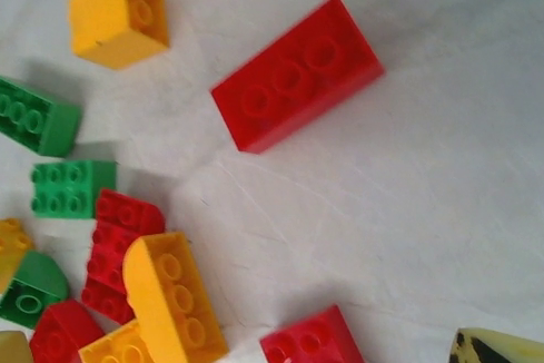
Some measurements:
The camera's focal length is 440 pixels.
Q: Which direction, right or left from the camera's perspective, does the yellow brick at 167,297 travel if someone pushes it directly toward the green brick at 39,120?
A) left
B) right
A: A)
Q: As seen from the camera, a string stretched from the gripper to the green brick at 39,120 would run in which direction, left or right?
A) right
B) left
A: B)
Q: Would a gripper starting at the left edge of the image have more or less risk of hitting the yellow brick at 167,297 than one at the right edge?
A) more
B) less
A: A)
